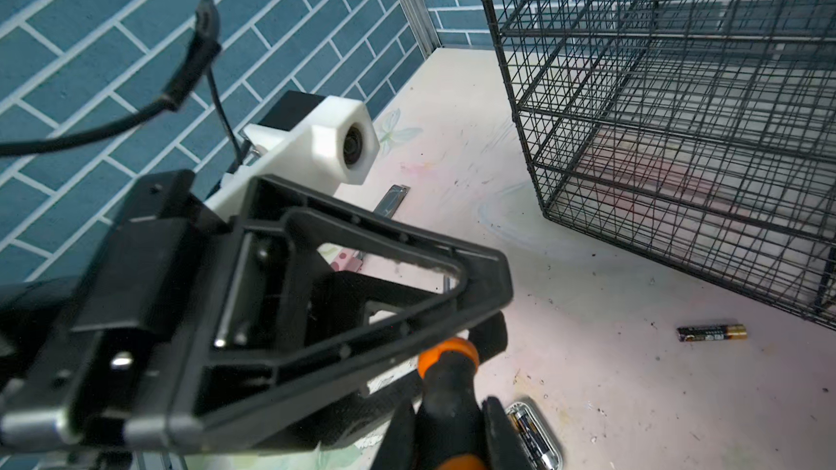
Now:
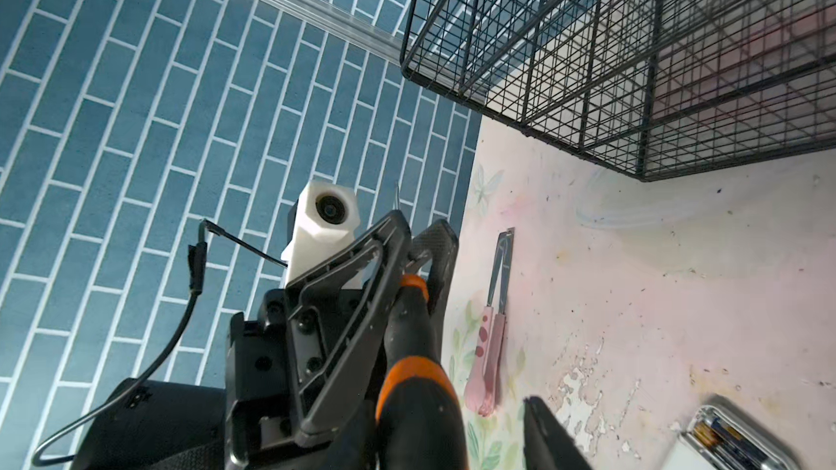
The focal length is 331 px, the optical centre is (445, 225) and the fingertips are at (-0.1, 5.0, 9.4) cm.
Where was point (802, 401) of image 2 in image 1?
[582, 418]
